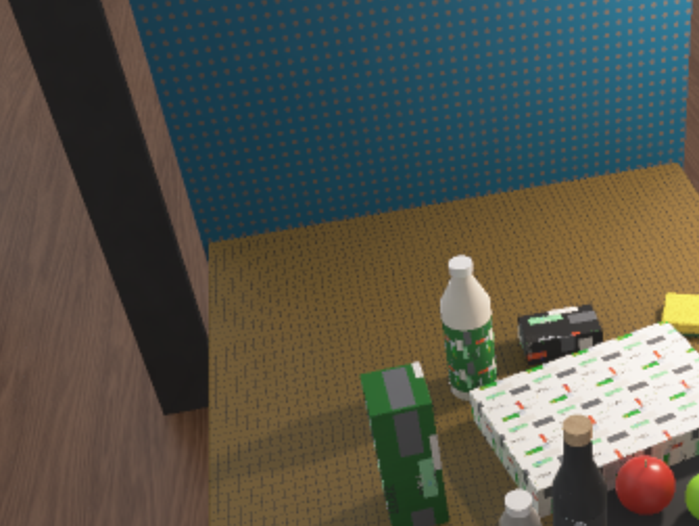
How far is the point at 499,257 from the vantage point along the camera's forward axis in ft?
5.652

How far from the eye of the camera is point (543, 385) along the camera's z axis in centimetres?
138.9

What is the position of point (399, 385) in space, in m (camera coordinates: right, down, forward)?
(0.056, 0.137, 1.210)

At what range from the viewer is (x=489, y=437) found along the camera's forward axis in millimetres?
1378

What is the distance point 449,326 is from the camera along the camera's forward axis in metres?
1.397

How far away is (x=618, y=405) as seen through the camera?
1.334 meters

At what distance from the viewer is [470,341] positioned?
1399 mm

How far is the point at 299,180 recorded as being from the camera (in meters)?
1.833

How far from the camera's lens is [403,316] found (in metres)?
1.637

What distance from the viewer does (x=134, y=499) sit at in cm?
251.1
